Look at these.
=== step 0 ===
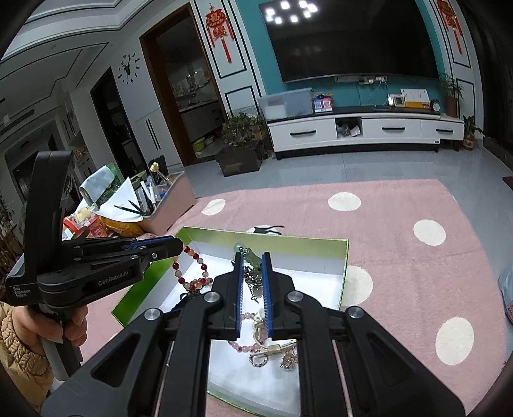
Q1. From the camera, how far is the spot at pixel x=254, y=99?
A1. ~1.83 metres

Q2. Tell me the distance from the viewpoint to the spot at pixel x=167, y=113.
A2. ~2.25 metres

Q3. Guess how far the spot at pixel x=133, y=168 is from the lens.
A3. ~3.51 metres

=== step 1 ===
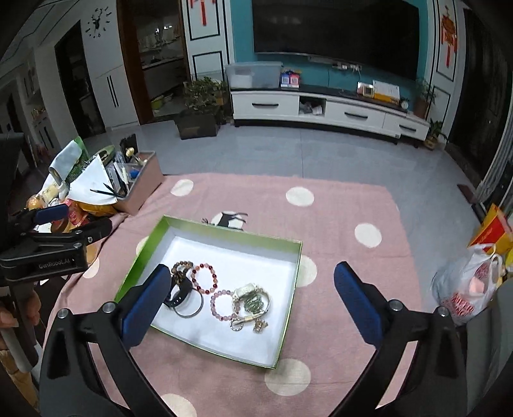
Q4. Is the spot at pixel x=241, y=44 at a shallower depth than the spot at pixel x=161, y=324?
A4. No

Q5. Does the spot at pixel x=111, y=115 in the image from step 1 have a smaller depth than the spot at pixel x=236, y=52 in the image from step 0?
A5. No

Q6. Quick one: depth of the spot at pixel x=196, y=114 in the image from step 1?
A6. ~1.57 metres

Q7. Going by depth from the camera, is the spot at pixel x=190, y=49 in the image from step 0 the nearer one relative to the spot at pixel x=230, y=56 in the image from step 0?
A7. No

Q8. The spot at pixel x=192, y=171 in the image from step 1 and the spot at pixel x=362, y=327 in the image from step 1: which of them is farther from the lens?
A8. The spot at pixel x=192, y=171 in the image from step 1

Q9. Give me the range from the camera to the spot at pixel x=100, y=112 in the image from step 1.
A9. ~2.05 metres

